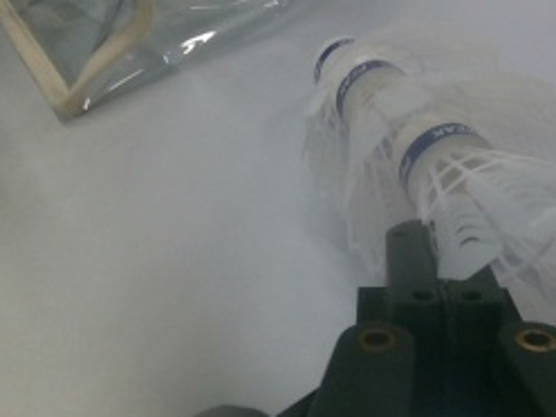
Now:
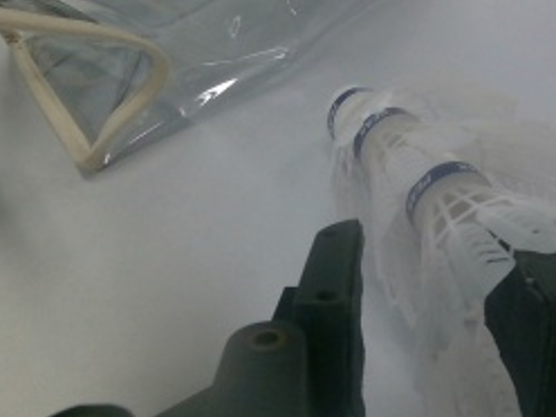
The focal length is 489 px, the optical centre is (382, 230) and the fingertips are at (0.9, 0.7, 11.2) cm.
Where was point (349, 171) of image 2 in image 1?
[332, 125]
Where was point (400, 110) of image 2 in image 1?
[384, 63]
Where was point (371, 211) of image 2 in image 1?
[353, 170]
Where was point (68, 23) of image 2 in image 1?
out of view
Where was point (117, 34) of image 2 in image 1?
out of view
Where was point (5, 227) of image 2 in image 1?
out of view
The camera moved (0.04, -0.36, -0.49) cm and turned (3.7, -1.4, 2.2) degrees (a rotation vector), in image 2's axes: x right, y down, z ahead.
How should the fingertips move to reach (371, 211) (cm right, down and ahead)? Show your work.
Same point in image 1: (353, 170)
Lens distortion: small, but the shift is too small to rely on once the turn is undone
Estimated depth: about 16.1 cm
Right of the camera = (x - centre x) * depth / focal length = (371 - 382) * 16.1 / 489 = -0.4 cm
Down from the camera = (y - centre y) * depth / focal length = (211 - 230) * 16.1 / 489 = -0.6 cm
From the fingertips = (right, down, depth) - fingertips = (-0.4, -0.6, 16.1) - (0.9, 0.7, 11.2) = (-1.3, -1.3, 4.9) cm
Is that point where the fingertips would close? no
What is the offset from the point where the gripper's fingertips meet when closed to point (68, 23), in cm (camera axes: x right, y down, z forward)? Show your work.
Same point in image 1: out of view, so can't triangulate
Estimated depth: about 18.5 cm
Right of the camera = (x - centre x) * depth / focal length = (68 - 382) * 18.5 / 489 = -11.9 cm
Down from the camera = (y - centre y) * depth / focal length = (23 - 230) * 18.5 / 489 = -7.8 cm
From the fingertips = (right, down, depth) - fingertips = (-11.9, -7.8, 18.5) - (0.9, 0.7, 11.2) = (-12.8, -8.5, 7.3) cm
Is that point where the fingertips would close? no
